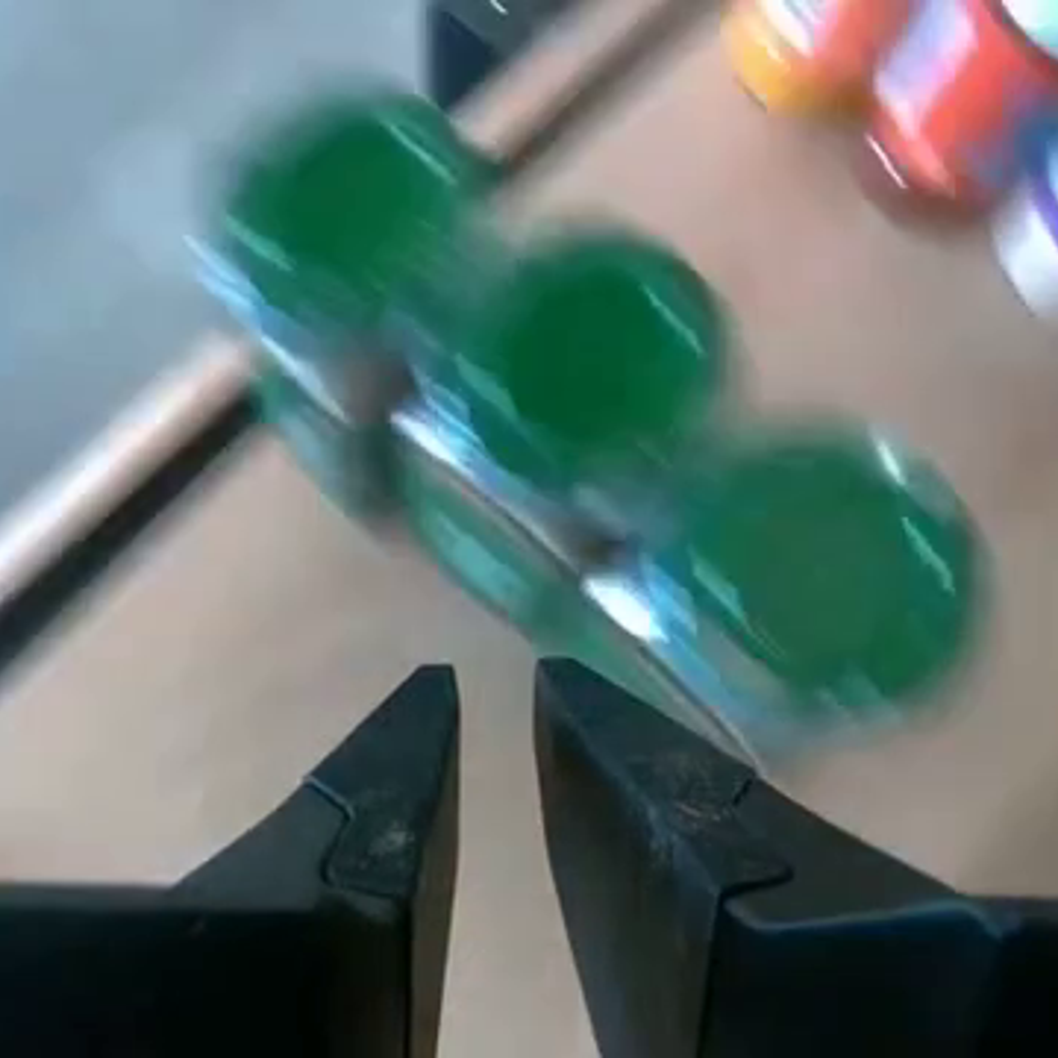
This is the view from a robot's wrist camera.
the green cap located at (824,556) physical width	1.6 in.
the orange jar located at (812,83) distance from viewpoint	10.2 in.
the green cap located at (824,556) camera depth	5.1 in.
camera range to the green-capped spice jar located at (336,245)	5.7 in.
